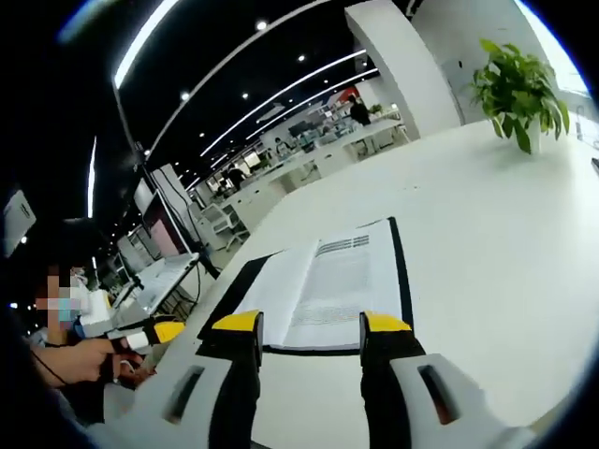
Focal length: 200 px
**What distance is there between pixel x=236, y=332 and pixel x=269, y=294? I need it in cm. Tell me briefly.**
My estimate is 35.9 cm.

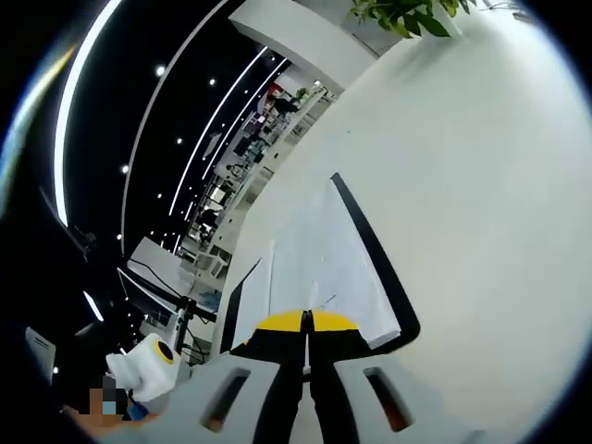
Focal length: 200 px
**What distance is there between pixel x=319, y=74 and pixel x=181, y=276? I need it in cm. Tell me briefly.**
My estimate is 461.9 cm.

